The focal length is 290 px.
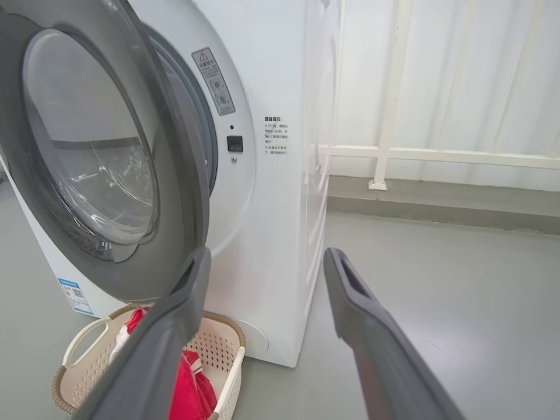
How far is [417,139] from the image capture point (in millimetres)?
1169

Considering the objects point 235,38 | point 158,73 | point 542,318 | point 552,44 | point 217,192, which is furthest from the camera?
point 552,44

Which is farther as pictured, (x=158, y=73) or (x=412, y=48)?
(x=412, y=48)

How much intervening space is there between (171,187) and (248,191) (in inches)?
5.85

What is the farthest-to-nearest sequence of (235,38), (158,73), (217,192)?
(217,192), (235,38), (158,73)

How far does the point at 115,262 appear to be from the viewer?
447mm

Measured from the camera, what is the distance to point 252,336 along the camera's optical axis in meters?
0.54

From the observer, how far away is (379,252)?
97.1 centimetres

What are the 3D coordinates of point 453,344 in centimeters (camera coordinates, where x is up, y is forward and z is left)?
(-29.2, 64.9, -37.6)

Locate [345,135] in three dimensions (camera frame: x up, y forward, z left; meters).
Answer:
(0.305, 1.196, -0.261)

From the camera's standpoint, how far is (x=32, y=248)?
98.9cm

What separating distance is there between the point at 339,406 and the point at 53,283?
2.829 ft

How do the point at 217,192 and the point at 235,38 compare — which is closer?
the point at 235,38

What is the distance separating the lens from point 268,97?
13.27 inches

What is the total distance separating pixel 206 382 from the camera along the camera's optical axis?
0.51 metres

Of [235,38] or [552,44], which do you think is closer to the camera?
[235,38]

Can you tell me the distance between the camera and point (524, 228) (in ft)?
3.62

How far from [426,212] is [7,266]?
153.5 centimetres

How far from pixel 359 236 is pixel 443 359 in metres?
0.49

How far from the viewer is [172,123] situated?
9.70 inches

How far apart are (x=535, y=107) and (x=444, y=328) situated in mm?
882

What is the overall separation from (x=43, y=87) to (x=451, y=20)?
1.18 metres

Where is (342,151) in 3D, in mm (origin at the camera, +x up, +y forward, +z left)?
(234, 1170, -246)
